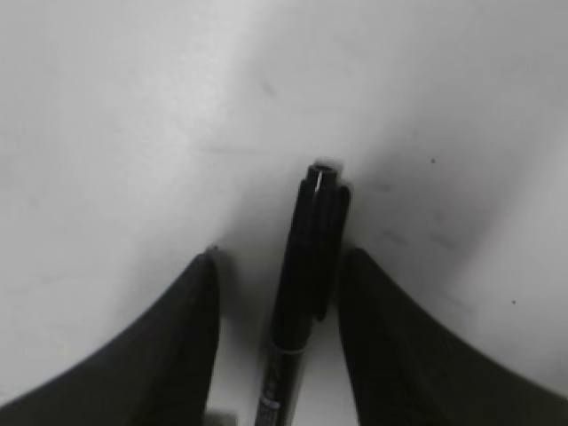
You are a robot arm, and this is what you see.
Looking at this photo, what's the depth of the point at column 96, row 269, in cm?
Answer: 11.2
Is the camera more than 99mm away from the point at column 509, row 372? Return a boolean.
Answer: False
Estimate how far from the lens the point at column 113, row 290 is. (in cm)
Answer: 11.3
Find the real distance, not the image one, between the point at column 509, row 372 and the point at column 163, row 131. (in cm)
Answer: 8.2
